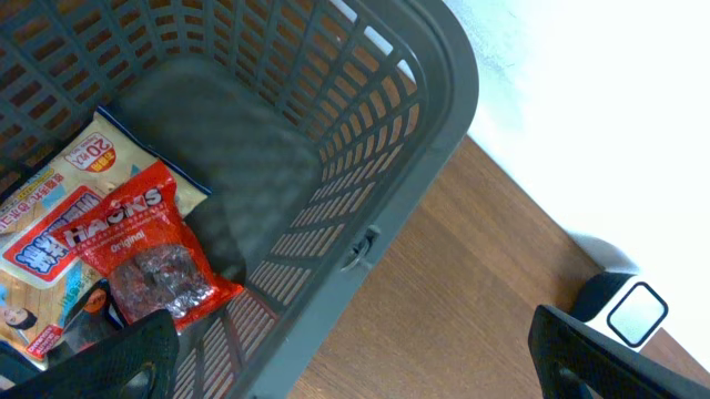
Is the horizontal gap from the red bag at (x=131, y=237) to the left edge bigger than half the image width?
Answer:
No.
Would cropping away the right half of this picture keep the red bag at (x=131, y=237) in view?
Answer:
Yes.
